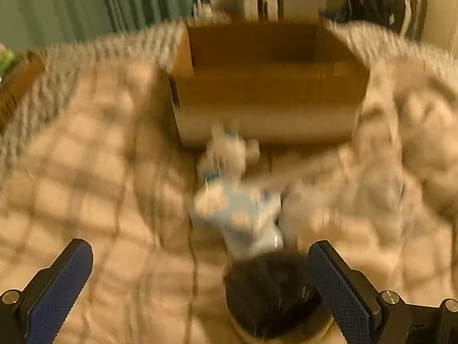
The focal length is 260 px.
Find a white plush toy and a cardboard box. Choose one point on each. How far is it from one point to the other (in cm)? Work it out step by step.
White plush toy: at (227, 157), depth ≈ 26.5 cm
Cardboard box: at (281, 82), depth ≈ 23.3 cm
Offset in the image plane ≈ 8.7 cm
Depth offset = 26.5 − 23.3 = 3.2 cm
Total distance = √(offset in the image plane² + depth offset²) = √(8.7² + 3.2²) = 9.3 cm
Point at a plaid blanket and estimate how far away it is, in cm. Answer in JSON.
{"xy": [107, 176], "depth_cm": 27.5}
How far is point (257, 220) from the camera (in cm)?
21.0
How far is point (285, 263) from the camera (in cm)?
16.0
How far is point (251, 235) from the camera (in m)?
0.20
